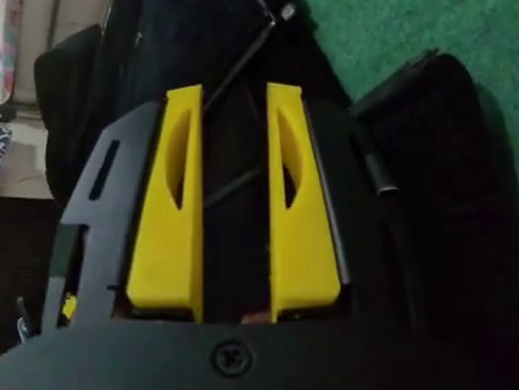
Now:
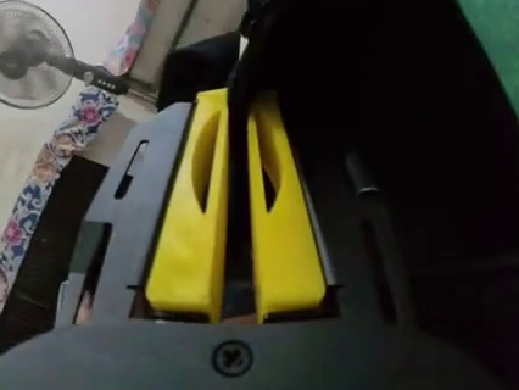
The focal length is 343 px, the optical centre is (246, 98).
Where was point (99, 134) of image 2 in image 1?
[2, 168]
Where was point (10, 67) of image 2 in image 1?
out of view
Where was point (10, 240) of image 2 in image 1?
out of view
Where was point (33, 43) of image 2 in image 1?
out of view
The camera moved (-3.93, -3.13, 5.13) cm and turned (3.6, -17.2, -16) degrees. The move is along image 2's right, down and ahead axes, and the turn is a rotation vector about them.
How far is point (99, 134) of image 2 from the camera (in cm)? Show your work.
Same point in image 1: (2, 168)
Lens distortion: too large to triangulate
Depth ~ 204.8 cm
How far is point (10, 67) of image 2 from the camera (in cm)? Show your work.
Same point in image 1: out of view, so can't triangulate
Depth ~ 148.6 cm
